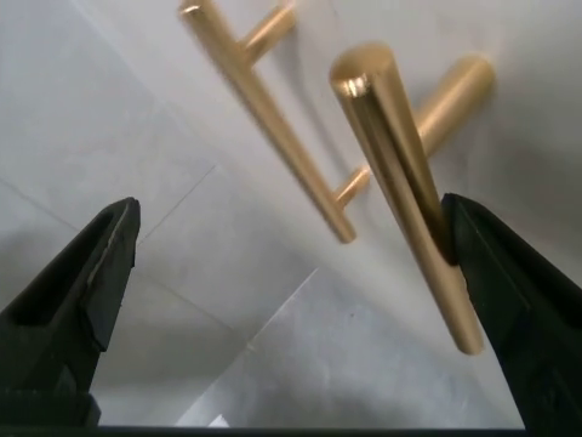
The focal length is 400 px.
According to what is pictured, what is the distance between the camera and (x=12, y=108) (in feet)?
1.41

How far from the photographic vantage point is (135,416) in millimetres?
878

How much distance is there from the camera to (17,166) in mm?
459

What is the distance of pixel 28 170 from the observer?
1.531ft

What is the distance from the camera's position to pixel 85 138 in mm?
488

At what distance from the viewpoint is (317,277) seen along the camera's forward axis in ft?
2.78

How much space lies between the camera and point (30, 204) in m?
0.49

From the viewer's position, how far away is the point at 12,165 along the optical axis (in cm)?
45.5
